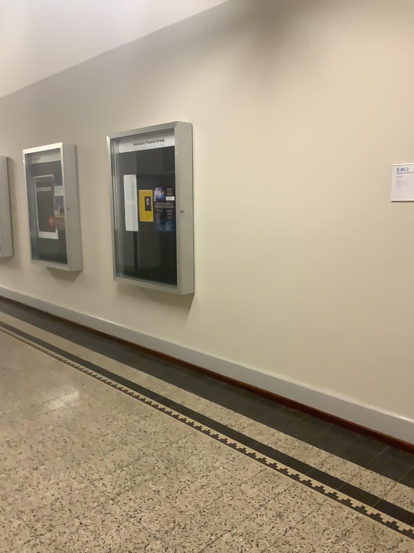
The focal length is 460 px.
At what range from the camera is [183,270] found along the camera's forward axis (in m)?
4.04

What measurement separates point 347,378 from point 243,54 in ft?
8.13

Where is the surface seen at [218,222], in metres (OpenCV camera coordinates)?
(0.10, -0.40, 3.86)

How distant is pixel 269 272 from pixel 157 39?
2.40 metres

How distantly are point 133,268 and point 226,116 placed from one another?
1793mm

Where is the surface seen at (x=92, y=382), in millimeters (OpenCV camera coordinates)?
(-973, 959, 3949)

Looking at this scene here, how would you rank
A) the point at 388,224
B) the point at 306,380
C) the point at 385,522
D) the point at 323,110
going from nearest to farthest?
the point at 385,522, the point at 388,224, the point at 323,110, the point at 306,380

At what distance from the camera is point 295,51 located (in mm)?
3139

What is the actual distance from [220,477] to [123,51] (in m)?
4.00

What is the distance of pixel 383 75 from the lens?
8.91 feet

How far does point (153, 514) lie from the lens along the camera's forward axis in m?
2.29

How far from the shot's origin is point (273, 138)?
335cm

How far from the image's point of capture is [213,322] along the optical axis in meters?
4.03

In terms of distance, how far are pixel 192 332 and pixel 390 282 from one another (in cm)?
194

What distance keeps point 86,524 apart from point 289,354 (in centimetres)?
184

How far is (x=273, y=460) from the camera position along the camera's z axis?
2.74 meters

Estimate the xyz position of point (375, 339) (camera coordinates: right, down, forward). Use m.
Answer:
(1.09, 0.44, 2.97)

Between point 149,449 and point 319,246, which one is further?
point 319,246

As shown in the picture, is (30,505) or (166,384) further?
(166,384)

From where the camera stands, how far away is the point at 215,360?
405 cm

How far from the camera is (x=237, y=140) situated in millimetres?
3602

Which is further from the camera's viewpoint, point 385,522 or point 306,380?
point 306,380

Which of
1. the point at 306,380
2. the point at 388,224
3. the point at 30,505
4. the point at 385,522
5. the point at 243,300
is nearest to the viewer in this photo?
the point at 385,522
